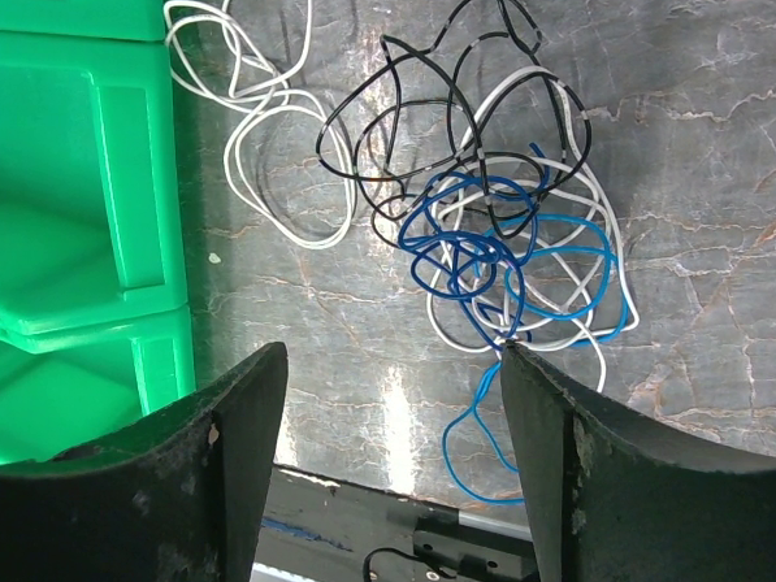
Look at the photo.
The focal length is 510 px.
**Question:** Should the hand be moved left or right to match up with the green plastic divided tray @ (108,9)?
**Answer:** Left.

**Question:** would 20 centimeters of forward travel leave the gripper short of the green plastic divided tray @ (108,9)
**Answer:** No.

